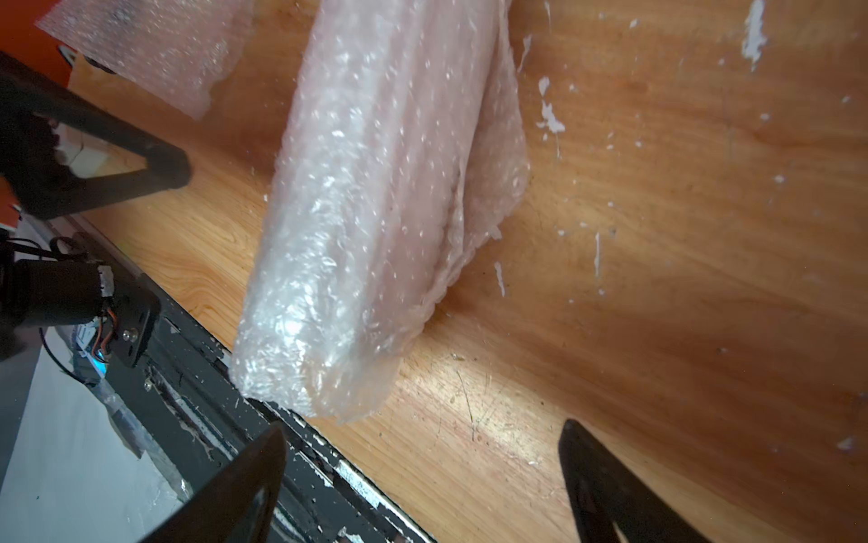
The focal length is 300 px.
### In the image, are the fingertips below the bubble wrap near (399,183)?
Yes.

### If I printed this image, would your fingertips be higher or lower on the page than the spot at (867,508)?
The fingertips are higher in the image.

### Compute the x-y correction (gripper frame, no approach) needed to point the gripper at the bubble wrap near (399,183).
Aligning the claw with the bubble wrap near (399,183) in gripper coordinates takes 0.4 inches to the left and 2.4 inches up.

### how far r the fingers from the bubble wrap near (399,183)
The bubble wrap near (399,183) sits 3.4 inches from the gripper's fingertips.

